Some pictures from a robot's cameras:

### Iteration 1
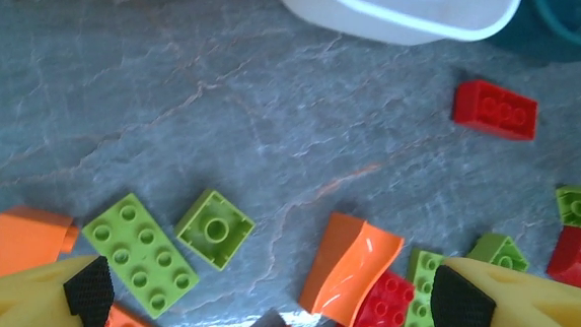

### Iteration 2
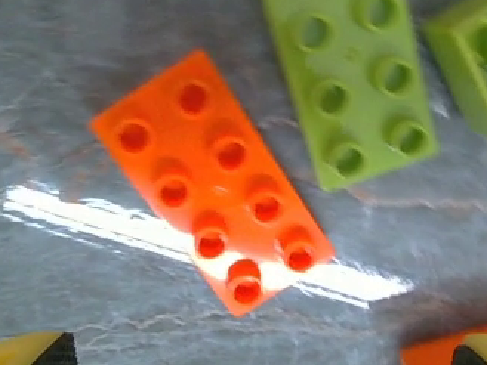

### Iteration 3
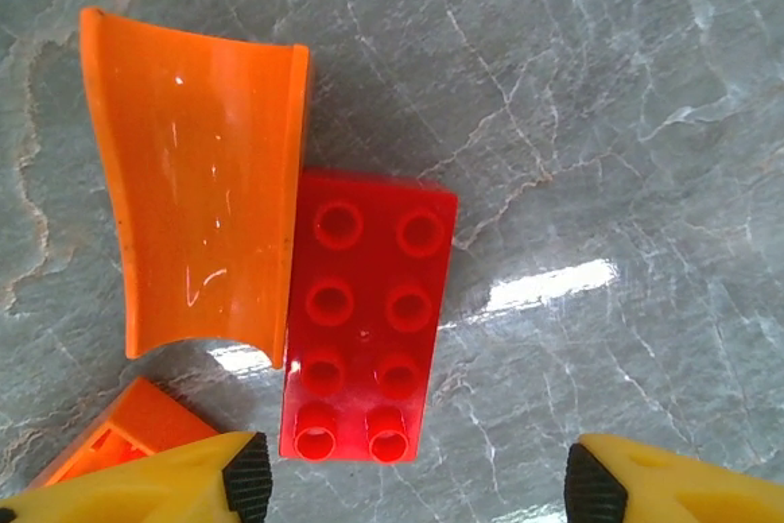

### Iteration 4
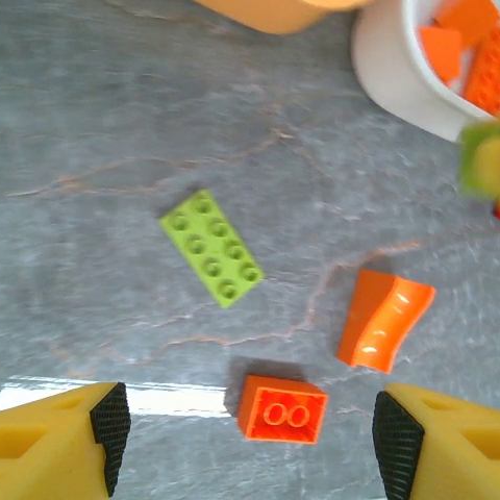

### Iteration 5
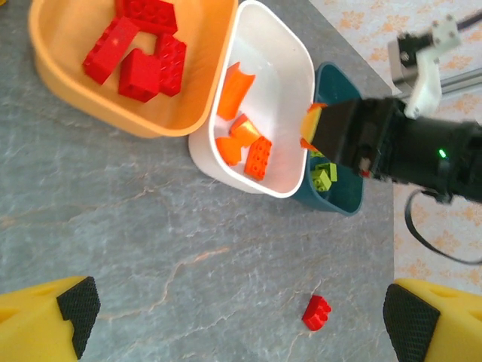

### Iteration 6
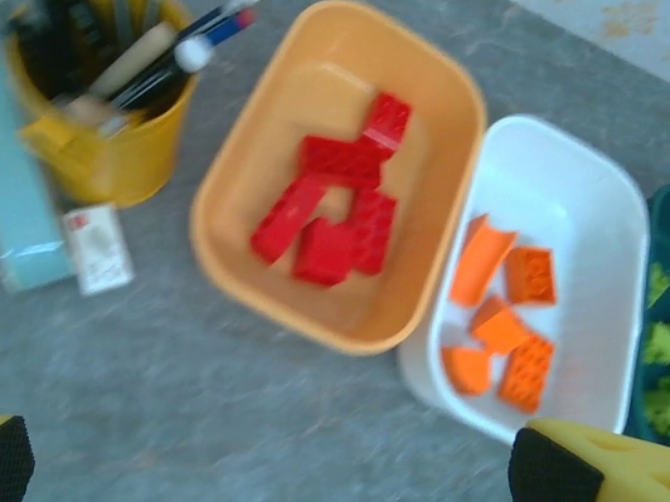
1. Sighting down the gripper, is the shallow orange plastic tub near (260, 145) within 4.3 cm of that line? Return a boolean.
True
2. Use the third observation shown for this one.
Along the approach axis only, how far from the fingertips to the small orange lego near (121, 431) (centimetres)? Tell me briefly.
Looks like 1.1 cm.
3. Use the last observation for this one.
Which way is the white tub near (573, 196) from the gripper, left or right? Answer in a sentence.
For the white tub near (573, 196), it's right.
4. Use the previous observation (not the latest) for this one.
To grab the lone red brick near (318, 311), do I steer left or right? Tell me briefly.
Hmm, right.
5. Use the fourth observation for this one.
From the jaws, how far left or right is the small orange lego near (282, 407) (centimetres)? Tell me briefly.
About 1.9 cm right, I think.
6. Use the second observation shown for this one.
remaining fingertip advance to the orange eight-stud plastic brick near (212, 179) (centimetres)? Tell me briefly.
Approximately 5.4 cm.
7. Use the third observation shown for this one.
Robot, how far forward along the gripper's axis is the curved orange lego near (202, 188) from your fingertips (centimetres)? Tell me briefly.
Looks like 1.9 cm.
